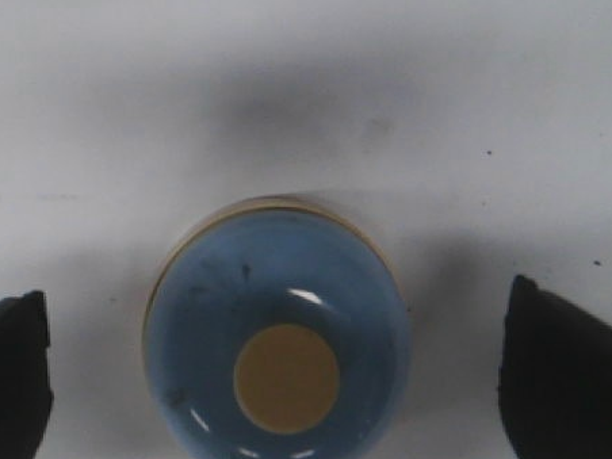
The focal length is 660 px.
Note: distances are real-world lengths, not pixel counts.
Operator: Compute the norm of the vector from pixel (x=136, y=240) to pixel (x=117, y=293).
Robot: 0.5 in.
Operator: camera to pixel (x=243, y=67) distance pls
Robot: 6.4 in.
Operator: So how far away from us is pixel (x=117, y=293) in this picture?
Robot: 6.4 in.
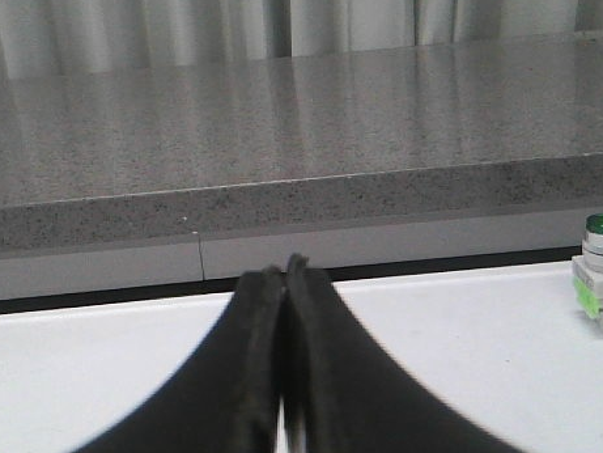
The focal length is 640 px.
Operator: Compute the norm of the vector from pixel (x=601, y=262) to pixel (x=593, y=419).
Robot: 4.1 in.
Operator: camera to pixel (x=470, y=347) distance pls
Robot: 18.0 in.
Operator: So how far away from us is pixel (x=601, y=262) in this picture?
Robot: 17.2 in.
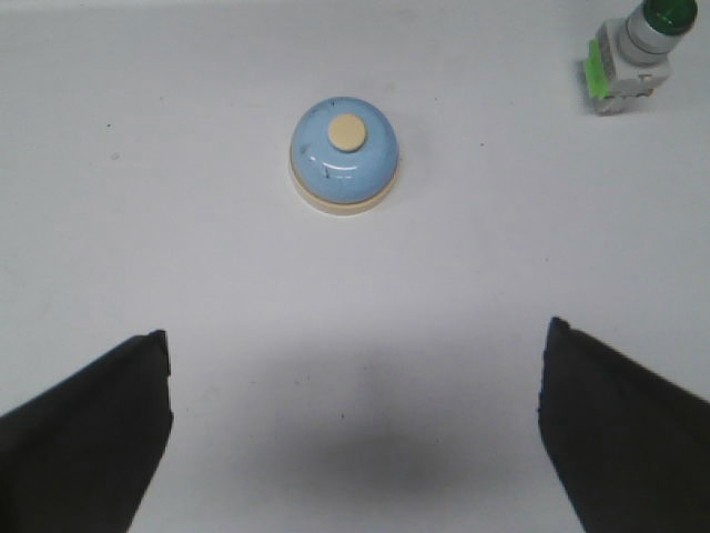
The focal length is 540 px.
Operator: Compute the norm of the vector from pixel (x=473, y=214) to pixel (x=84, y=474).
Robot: 10.6 in.
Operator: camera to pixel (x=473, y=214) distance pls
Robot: 12.5 in.
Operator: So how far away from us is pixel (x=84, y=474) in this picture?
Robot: 2.9 in.
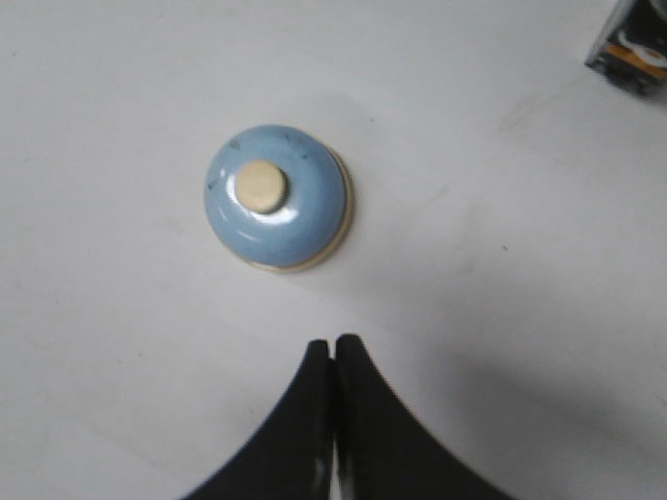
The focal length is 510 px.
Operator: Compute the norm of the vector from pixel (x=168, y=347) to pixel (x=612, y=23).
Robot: 9.2 in.
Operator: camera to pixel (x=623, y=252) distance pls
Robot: 8.8 in.
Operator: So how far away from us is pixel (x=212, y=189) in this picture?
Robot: 8.2 in.
